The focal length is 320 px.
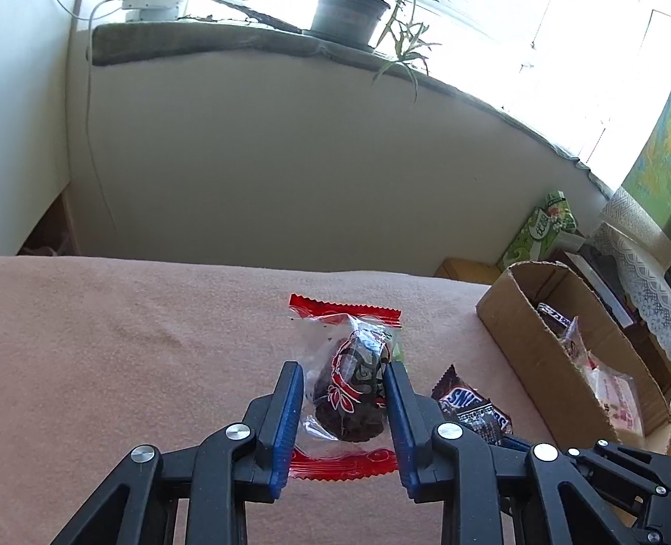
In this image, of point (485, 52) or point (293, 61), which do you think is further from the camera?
point (485, 52)

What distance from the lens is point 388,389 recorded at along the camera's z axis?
102 mm

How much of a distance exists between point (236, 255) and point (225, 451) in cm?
68.4

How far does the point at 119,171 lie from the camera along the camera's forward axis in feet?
1.664

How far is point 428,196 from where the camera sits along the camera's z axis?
72.4cm

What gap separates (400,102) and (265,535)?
656 millimetres

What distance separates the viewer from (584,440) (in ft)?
0.582

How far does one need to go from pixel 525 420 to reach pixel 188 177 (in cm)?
64.3

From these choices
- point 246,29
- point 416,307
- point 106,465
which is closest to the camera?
point 106,465

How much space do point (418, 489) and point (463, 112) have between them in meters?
0.701

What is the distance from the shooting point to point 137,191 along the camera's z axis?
0.547m

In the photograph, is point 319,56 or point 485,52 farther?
point 485,52

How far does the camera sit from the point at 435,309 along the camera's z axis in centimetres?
29.6

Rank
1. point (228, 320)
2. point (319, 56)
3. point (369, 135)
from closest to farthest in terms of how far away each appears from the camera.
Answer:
1. point (228, 320)
2. point (319, 56)
3. point (369, 135)

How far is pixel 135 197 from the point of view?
0.553 meters

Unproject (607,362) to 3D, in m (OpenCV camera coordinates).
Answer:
(0.338, 0.107, 0.282)

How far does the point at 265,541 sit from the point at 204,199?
1.980ft

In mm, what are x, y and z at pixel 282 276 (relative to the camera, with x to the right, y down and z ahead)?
(-45, 3, 275)

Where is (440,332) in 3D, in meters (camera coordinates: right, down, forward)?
(0.094, 0.054, 0.275)

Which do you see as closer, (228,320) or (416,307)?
(228,320)

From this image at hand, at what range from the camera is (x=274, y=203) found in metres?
0.649

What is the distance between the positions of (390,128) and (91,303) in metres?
0.581

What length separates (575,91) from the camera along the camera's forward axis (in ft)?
4.141
